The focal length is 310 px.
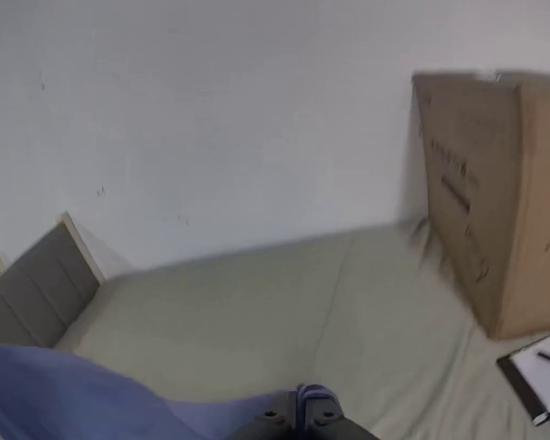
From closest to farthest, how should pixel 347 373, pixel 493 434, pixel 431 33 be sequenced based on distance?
pixel 493 434, pixel 347 373, pixel 431 33

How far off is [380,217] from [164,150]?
830 millimetres

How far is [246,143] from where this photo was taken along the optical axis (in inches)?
40.75

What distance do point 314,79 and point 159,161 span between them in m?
0.625

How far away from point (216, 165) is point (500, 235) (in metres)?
0.908

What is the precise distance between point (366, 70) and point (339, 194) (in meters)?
0.434

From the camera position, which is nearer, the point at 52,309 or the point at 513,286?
the point at 513,286

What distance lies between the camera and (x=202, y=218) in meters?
1.184

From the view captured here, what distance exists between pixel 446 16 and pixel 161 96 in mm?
976

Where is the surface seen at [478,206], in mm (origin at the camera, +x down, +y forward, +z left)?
(-43, 542, -418)

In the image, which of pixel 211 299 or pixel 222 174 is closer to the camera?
pixel 211 299

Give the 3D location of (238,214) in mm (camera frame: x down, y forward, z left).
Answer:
(-24, 1153, 137)

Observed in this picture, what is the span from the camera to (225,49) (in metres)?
0.904

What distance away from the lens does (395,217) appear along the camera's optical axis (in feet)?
3.498

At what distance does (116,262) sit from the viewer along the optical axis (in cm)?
134.7

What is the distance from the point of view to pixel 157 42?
0.912 meters

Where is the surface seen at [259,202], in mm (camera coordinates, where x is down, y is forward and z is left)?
(-64, 1122, 56)

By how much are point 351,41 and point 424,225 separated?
65.8 centimetres

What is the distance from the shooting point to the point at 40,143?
1.122 metres

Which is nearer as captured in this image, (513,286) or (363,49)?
(513,286)

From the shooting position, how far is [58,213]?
127.0 centimetres

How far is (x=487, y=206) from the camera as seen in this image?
0.493 m

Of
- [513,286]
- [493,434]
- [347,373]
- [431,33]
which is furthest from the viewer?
[431,33]
